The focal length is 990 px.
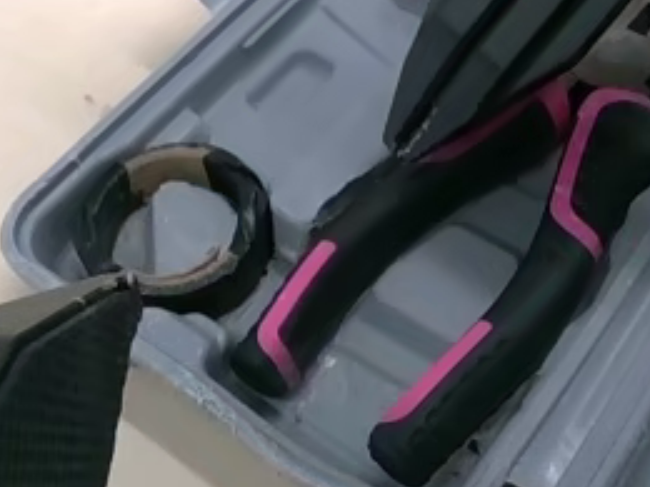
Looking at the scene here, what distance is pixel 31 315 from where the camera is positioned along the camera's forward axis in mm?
81

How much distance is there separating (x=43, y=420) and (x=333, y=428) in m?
0.114

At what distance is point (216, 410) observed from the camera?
184mm

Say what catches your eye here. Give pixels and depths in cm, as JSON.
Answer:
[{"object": "black tape roll", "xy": [178, 226], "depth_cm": 21.7}]

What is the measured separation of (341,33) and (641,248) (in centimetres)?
9.6

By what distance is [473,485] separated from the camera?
6.80 inches

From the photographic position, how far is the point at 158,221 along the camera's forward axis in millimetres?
219

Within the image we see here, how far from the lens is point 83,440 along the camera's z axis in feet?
0.283

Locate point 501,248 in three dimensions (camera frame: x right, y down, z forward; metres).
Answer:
(0.038, 0.001, 0.208)

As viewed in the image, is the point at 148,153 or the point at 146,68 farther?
the point at 146,68

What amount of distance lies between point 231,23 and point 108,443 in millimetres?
175

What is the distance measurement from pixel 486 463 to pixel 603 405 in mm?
24

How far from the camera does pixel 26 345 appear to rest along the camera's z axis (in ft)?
0.251

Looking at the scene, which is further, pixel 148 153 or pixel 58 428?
pixel 148 153

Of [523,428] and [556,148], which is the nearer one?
[523,428]

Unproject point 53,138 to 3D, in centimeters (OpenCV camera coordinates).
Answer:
(-6.8, -2.6, 25.1)

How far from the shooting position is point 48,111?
0.842 ft

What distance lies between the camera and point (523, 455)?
0.577 ft
